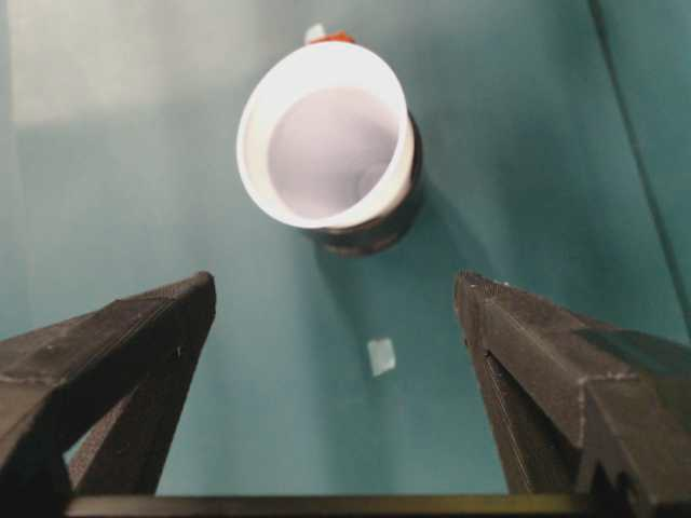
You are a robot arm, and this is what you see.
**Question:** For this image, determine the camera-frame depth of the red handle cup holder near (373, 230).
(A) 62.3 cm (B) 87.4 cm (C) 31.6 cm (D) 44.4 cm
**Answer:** C

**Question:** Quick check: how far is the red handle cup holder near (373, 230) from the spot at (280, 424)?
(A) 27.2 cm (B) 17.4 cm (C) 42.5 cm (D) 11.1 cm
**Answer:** D

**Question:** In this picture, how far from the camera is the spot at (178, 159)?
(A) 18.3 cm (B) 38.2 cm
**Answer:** B

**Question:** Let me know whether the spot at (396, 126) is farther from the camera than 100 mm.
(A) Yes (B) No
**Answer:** A

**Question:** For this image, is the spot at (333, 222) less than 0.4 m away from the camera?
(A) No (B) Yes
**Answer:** B

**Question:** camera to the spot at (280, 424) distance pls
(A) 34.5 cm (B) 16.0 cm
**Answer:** A

